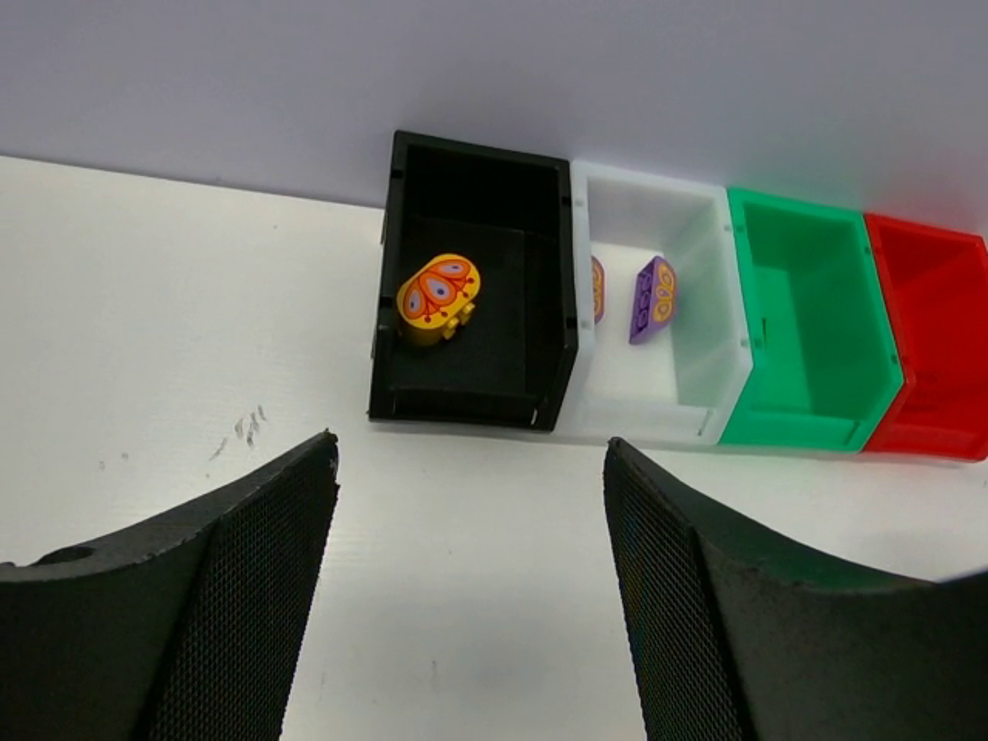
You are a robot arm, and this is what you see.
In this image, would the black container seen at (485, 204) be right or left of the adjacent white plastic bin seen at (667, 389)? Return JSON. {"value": "left"}
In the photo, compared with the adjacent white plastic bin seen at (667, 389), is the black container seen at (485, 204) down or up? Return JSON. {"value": "up"}
